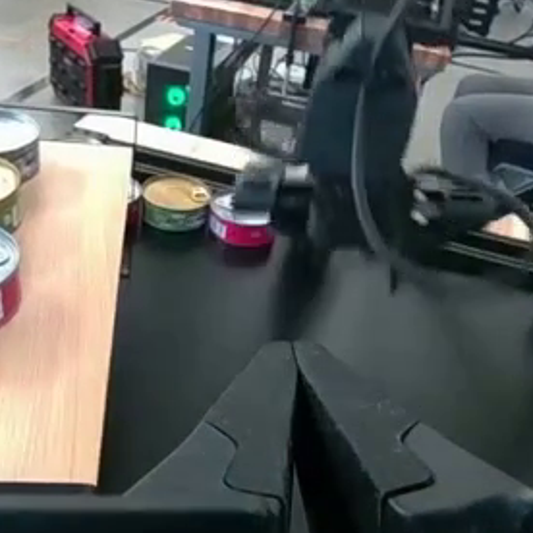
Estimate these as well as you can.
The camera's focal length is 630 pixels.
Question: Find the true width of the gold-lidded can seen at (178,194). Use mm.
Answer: 78 mm

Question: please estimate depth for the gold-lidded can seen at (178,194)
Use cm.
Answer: 78.5 cm

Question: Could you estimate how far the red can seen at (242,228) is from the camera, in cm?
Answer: 75.2 cm

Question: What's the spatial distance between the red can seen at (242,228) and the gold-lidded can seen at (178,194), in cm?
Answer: 9.7 cm

